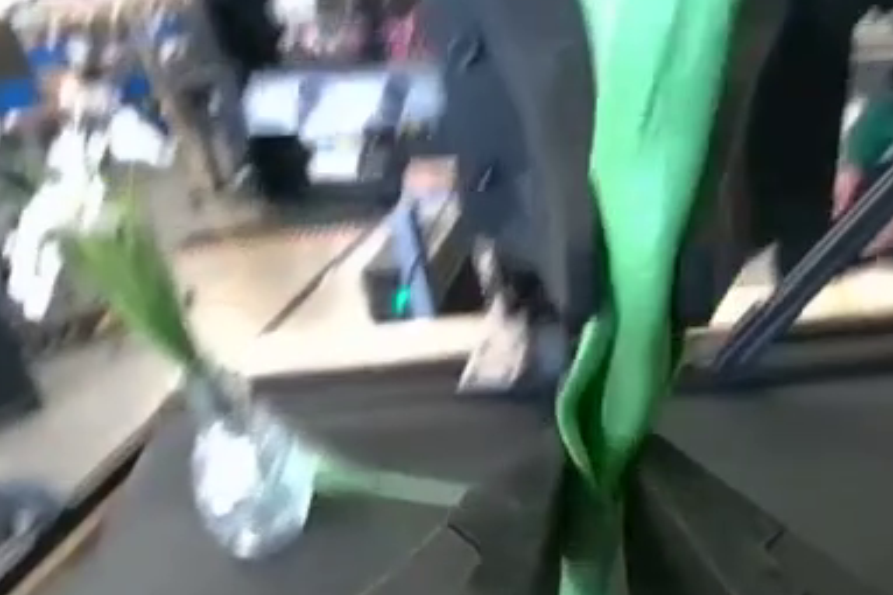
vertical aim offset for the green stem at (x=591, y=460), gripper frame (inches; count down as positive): -0.4
